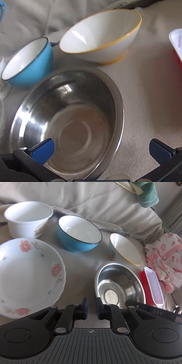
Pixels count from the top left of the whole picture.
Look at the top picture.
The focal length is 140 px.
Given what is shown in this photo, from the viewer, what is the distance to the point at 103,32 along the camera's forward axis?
0.300m

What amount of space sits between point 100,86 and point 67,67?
59 millimetres

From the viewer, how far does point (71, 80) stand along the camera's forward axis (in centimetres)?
21.0

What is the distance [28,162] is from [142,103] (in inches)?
6.55

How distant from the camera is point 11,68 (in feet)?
1.110

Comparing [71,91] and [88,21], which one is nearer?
[71,91]

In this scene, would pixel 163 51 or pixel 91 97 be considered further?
pixel 163 51

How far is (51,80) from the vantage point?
21.5cm

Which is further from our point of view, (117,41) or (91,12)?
(91,12)

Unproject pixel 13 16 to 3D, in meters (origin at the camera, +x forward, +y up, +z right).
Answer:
(0.435, 0.281, -0.287)

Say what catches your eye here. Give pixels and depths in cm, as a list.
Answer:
- yellow-rimmed bowl (101, 35): 30.2 cm
- blue bowl (30, 64): 26.4 cm

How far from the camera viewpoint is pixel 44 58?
28.4 centimetres

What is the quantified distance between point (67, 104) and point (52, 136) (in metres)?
0.058

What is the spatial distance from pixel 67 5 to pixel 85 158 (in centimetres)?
47.9

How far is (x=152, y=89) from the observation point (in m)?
0.201

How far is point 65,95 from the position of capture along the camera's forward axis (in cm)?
22.5

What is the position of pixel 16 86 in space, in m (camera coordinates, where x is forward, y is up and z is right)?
(0.296, 0.013, -0.165)

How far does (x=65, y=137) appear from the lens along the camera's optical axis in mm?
213
